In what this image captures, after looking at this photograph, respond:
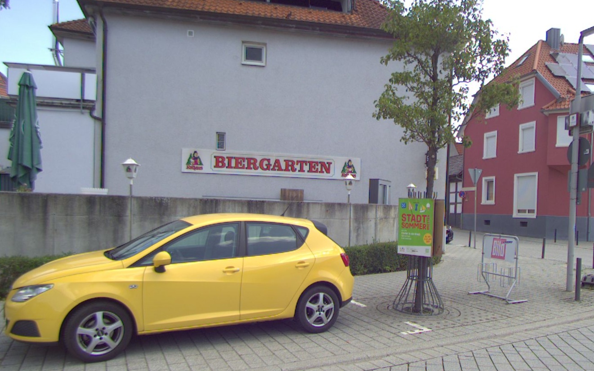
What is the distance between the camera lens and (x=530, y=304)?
7.01m

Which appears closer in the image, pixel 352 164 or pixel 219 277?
pixel 219 277

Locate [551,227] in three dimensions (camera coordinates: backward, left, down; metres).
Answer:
(-25.76, -15.64, 2.42)

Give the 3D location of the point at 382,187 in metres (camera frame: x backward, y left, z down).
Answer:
(-12.95, -2.55, 0.07)

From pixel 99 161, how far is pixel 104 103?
1769 millimetres

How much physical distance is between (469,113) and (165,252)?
4812 millimetres

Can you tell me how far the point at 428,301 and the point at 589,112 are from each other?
507 cm

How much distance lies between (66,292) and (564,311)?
22.3 ft

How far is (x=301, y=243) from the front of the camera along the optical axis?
5581 millimetres

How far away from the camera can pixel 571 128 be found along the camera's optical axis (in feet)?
28.6

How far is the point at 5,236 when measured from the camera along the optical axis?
8056 millimetres

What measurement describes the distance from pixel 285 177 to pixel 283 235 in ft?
32.6

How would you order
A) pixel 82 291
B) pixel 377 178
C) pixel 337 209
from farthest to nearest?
pixel 377 178 → pixel 337 209 → pixel 82 291

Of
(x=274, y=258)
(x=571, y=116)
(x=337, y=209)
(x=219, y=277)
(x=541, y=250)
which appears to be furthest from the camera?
(x=541, y=250)

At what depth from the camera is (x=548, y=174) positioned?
2606cm

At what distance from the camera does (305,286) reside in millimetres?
5441

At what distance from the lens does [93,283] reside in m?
4.50

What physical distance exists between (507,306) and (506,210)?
25077 millimetres

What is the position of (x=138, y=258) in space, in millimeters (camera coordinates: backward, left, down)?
(-4796, 1651, 749)

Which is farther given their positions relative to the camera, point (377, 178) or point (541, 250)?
point (541, 250)

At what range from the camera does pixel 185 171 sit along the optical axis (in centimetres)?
1508

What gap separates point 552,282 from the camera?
9081 millimetres
